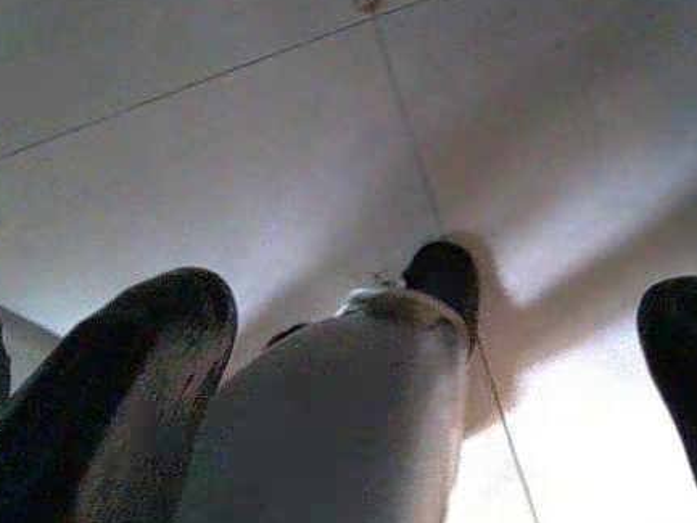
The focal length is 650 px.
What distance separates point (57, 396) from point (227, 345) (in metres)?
0.042

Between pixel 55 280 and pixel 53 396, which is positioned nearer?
pixel 53 396

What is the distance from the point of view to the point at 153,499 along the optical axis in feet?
0.251

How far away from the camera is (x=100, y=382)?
0.070m

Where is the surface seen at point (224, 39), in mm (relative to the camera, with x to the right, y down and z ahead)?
(-111, -200, 587)

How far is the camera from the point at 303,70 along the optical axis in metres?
0.578

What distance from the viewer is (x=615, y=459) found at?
1.871 feet

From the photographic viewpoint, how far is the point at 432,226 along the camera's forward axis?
578 millimetres

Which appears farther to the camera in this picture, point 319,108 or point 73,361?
point 319,108

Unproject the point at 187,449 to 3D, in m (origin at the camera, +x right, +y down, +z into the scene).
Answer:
(-0.021, 0.025, 0.089)

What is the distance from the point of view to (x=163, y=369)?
3.11 inches

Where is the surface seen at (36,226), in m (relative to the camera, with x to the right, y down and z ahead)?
(-0.300, -0.035, 0.646)

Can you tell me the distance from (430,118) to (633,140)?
6.84 inches

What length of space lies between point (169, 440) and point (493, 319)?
52.3cm

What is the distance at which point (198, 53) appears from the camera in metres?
0.593

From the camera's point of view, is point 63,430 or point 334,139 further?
point 334,139

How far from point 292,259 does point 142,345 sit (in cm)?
52.7

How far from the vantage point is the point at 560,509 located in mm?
585

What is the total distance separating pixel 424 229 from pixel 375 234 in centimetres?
4.4

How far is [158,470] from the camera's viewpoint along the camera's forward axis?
3.05 inches

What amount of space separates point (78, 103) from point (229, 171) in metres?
0.160
